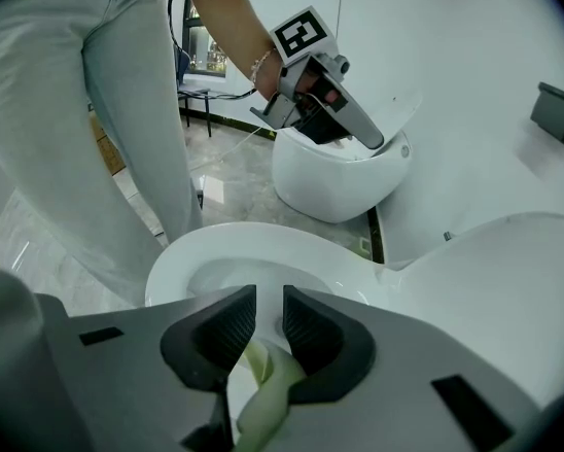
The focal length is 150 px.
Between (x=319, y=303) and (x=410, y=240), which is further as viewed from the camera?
(x=410, y=240)

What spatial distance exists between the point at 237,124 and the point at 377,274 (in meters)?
1.65

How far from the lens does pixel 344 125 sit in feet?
0.50

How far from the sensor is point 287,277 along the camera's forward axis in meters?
0.37

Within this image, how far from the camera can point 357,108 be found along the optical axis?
134 millimetres

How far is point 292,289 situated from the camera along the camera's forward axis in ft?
0.34

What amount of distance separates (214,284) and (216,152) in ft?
3.60

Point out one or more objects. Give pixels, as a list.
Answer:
- toilet brush (263, 380)

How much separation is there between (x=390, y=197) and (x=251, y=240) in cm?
100.3

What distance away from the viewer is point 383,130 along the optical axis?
0.53 metres

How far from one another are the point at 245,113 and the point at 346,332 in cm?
166.6

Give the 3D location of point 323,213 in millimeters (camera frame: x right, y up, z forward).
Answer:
(235, 67, 863)

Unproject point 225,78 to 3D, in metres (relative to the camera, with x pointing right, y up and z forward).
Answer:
(-0.517, 1.394, 1.051)

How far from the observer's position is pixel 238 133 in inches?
51.93

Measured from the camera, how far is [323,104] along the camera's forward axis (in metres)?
0.15

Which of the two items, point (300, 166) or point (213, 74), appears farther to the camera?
point (213, 74)

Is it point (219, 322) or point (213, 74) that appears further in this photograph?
point (213, 74)

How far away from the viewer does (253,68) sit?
0.484 feet
